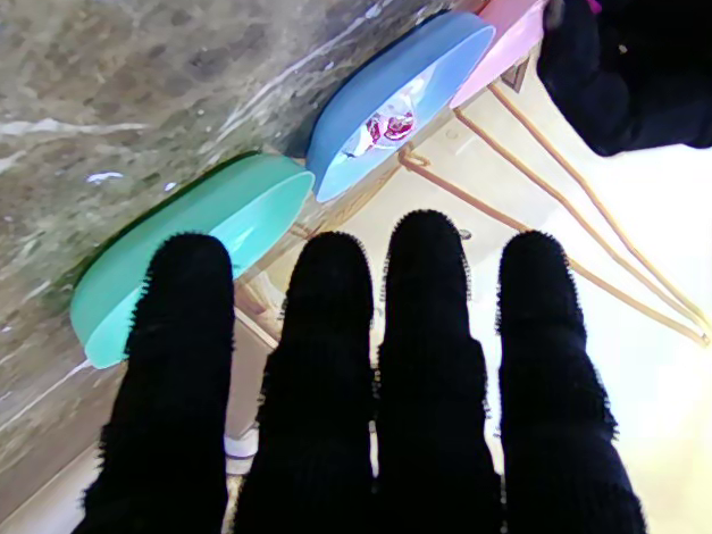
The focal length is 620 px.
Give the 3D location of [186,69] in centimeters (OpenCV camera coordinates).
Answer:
(-5.0, -5.9, 18.8)

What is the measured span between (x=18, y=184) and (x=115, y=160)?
34mm

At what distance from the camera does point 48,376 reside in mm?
356

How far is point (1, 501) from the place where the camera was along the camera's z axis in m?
0.480

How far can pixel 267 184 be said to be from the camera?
274mm

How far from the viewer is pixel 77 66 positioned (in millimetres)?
152

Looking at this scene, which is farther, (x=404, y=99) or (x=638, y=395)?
(x=638, y=395)

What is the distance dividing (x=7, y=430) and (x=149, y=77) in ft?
0.966

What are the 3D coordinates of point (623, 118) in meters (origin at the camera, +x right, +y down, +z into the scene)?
(0.100, -0.055, 0.223)

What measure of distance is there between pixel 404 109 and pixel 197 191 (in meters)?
0.149

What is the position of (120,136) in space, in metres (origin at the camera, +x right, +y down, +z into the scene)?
(-0.071, -0.040, 0.194)

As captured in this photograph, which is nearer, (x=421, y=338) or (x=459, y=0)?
(x=421, y=338)

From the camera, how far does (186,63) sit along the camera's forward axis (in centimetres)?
18.6

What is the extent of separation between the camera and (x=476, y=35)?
327mm

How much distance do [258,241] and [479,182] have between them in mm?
486

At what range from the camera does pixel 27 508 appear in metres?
0.484

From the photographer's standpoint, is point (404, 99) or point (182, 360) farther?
point (404, 99)

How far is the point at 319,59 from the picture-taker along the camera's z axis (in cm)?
25.7

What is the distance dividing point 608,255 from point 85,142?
74.5 centimetres

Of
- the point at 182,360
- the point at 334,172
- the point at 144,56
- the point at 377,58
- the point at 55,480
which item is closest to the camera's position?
the point at 182,360

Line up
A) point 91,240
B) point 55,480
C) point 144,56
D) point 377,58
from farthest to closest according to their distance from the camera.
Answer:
point 55,480 → point 377,58 → point 91,240 → point 144,56

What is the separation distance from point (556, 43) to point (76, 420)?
0.462 meters

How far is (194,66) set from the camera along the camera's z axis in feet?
0.623
